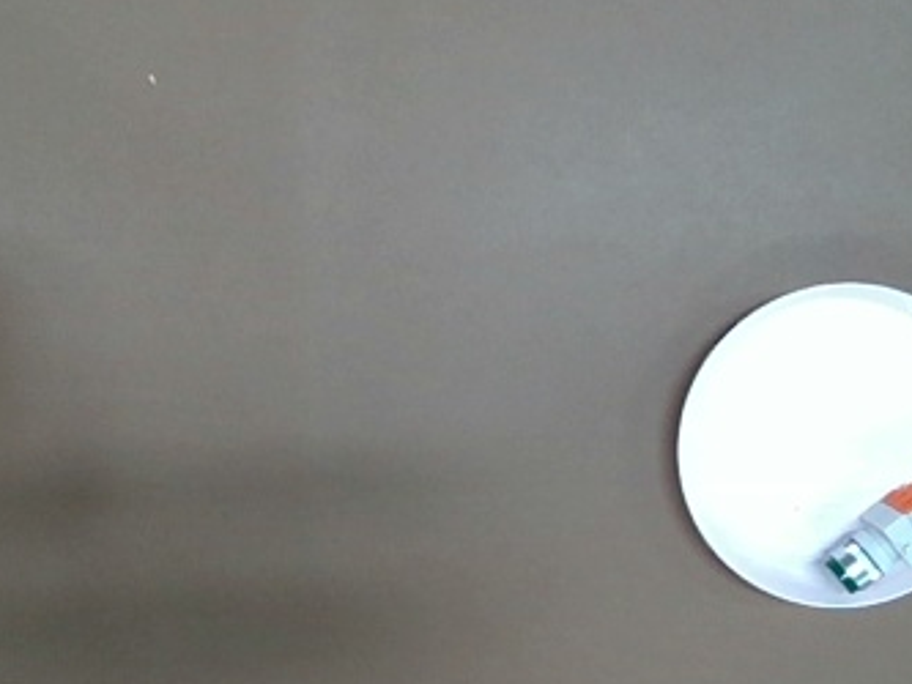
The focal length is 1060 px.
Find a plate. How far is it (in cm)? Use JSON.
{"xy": [831, 406], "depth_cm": 60.4}
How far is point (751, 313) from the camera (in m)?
0.606
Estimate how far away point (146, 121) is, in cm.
61.1
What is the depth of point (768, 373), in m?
0.603
